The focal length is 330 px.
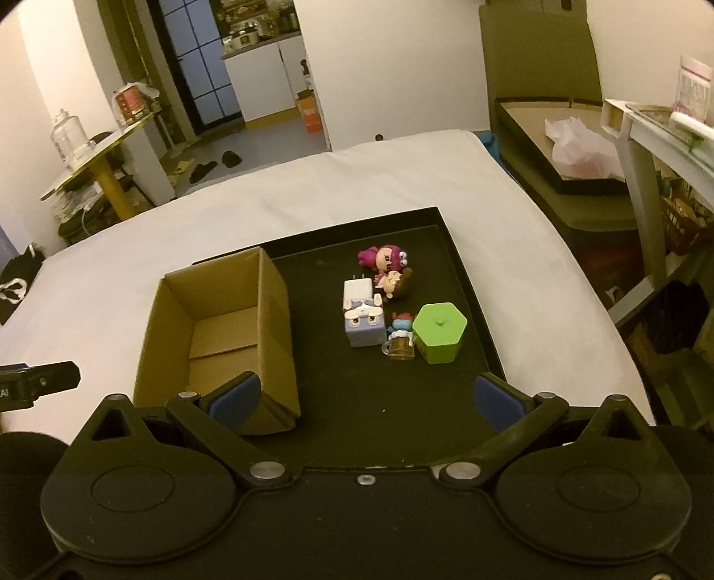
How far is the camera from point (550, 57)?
59.0 centimetres

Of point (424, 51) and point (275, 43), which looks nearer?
point (424, 51)

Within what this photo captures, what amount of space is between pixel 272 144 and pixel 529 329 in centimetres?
215.6

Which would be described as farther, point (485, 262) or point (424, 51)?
point (424, 51)

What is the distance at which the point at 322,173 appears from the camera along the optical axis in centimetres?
66.3

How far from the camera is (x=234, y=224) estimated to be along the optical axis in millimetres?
596

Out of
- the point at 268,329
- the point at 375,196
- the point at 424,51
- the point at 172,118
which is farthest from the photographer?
the point at 172,118

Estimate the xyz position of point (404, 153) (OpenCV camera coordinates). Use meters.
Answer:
(0.077, -0.299, 0.658)

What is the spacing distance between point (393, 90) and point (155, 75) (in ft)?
8.067

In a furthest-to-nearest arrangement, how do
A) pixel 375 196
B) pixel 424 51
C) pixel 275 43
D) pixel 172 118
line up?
pixel 172 118
pixel 275 43
pixel 424 51
pixel 375 196

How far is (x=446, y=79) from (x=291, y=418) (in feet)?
5.264

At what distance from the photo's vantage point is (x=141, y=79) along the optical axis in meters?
2.023

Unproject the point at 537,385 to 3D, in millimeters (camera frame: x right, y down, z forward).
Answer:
(168, 90, 290)

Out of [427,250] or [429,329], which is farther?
[427,250]

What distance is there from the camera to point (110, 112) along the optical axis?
1126mm

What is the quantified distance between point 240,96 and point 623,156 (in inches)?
106.49

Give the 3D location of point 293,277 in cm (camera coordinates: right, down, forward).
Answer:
(-10.2, -2.4, 45.3)

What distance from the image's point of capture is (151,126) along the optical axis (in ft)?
7.232

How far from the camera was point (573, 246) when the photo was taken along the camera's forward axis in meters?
0.478

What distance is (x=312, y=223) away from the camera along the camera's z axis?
541mm

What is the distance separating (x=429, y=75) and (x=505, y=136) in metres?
0.941

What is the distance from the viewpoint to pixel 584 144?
1.528 ft

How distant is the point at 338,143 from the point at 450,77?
25.83 inches
